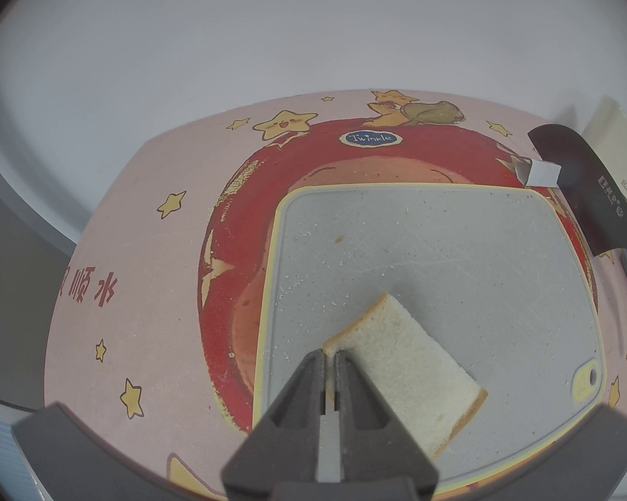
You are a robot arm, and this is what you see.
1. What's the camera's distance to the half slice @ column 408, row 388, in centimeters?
7.4 cm
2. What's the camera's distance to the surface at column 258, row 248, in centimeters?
13.8 cm
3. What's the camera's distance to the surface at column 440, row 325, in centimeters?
9.1 cm
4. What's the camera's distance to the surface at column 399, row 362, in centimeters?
8.0 cm
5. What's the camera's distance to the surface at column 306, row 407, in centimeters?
5.4 cm
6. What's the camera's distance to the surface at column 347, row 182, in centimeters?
16.0 cm
